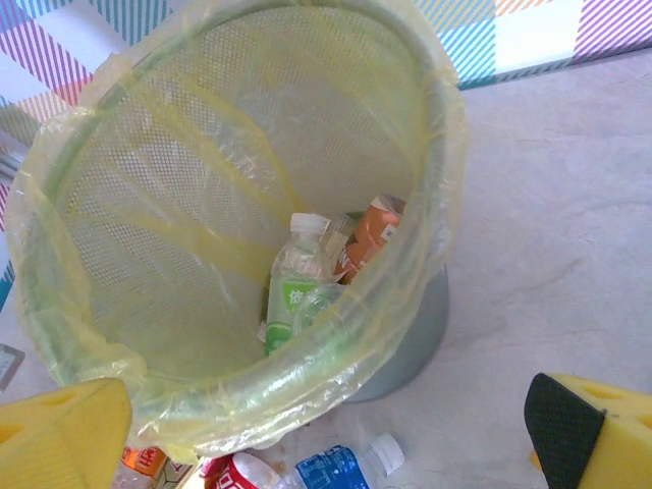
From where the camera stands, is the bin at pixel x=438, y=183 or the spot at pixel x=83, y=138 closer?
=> the bin at pixel x=438, y=183
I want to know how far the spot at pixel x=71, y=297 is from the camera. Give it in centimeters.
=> approximately 22.7 centimeters
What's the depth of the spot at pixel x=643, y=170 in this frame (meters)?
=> approximately 0.399 meters
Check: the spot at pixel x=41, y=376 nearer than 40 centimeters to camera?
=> no
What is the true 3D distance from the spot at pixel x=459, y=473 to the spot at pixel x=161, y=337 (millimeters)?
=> approximately 280 millimeters
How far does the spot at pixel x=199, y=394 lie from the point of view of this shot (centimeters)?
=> approximately 15.6 centimeters
